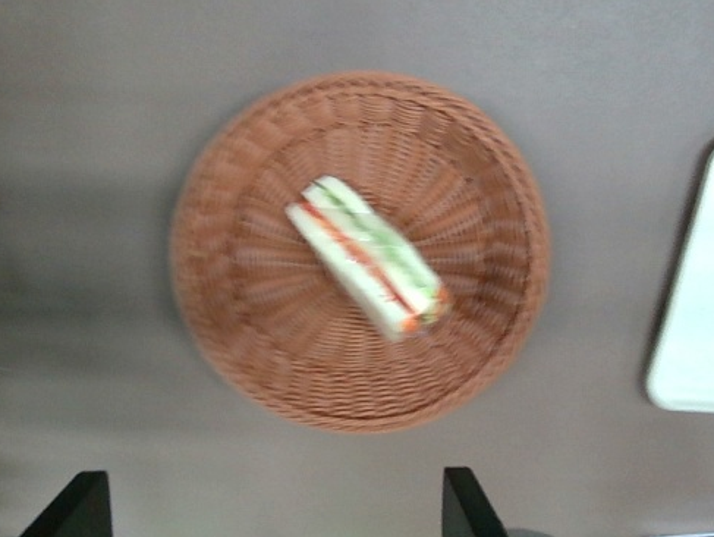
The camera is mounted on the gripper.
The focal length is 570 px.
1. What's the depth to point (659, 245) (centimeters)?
50.8 cm.
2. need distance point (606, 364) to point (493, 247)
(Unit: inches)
6.9 in.
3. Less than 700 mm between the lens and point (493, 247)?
Yes.
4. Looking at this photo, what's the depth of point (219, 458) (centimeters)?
56.0 cm.
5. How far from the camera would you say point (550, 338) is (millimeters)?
531 mm.
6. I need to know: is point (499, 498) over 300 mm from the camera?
Yes.
